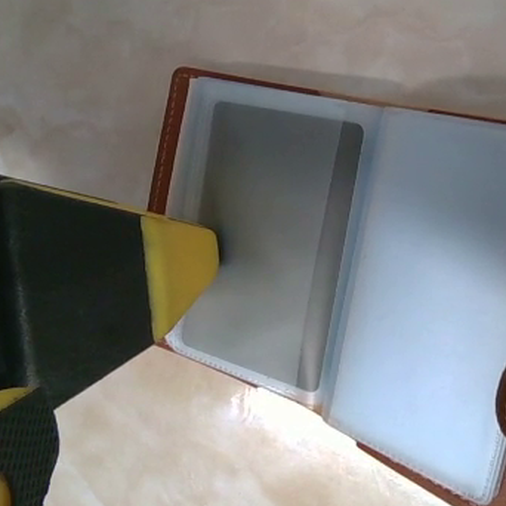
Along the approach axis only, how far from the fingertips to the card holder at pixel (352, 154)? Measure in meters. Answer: Roughly 0.095 meters.
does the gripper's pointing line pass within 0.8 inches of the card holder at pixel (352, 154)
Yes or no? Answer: Yes.
